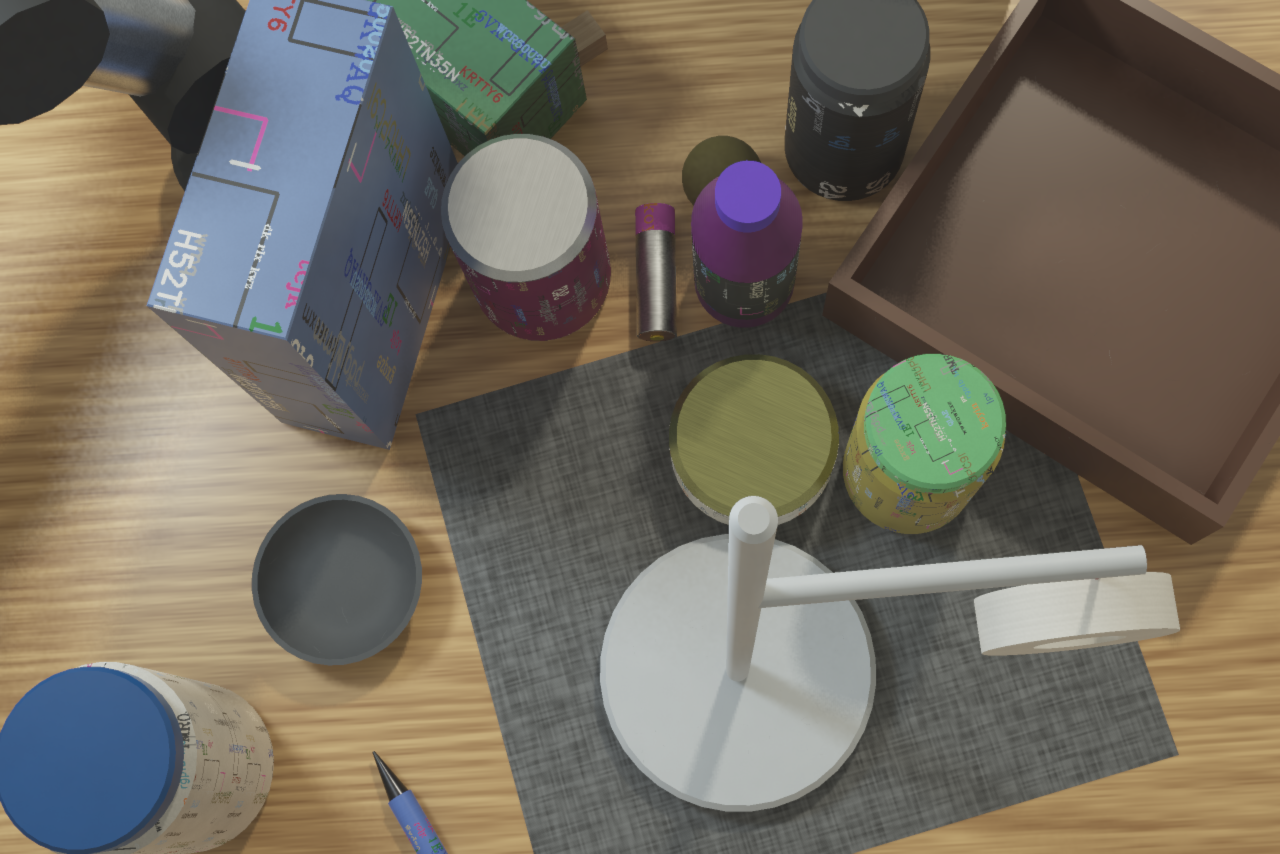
What's the z-distance of the jar at pixel (923, 443) from the camera?
Options: 34.8 centimetres | 16.4 centimetres | 73.9 centimetres
Answer:
73.9 centimetres
Find which of point (269, 224) and point (981, 117) lies farther from the camera.
Options: point (981, 117) | point (269, 224)
Answer:
point (981, 117)
What depth would a depth sensor at the camera report for point (1006, 69)?
Options: 59.5 centimetres | 89.8 centimetres
Answer:
89.8 centimetres
How far is the jar at pixel (923, 443) from point (10, 235)?
Options: 51.2 centimetres | 33.8 centimetres | 77.4 centimetres | 22.4 centimetres
Answer:
51.2 centimetres
From the camera, how far is the bowl at pixel (336, 579)?
Options: 46.9 centimetres | 155.4 centimetres | 85.3 centimetres | 25.7 centimetres
Answer:
85.3 centimetres
